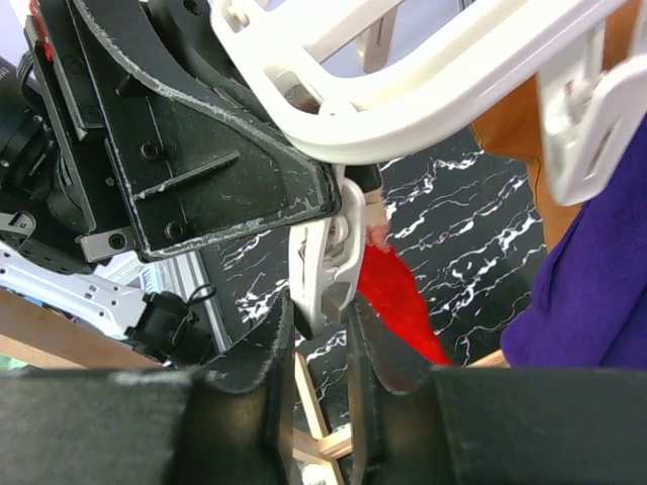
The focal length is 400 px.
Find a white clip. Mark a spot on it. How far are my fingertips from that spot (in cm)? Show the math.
Where the fingertips would meet: pixel (322, 298), depth: about 14.9 cm
White clip: pixel (327, 247), depth: about 11.4 cm
Forward = object depth - fingertip depth = 11.4 - 14.9 = -3.5 cm
Right of the fingertips: about 0.2 cm
Down from the fingertips: about -1.9 cm
Total distance = sqrt(forward^2 + right^2 + down^2) = sqrt((-3.5)^2 + 0.2^2 + (-1.9)^2) = 4.0 cm
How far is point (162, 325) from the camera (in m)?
0.515
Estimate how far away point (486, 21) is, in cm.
7.7
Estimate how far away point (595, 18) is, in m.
0.075
